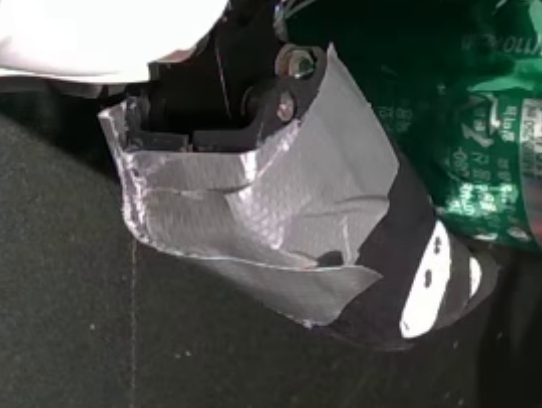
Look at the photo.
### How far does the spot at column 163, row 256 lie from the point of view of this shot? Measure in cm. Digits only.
20.5

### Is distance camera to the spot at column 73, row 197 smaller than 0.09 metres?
no

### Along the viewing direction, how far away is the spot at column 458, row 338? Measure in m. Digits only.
0.332

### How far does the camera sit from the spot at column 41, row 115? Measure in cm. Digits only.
17.2

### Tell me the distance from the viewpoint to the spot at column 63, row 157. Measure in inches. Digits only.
7.0

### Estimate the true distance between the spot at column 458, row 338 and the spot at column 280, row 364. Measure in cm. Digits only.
11.5

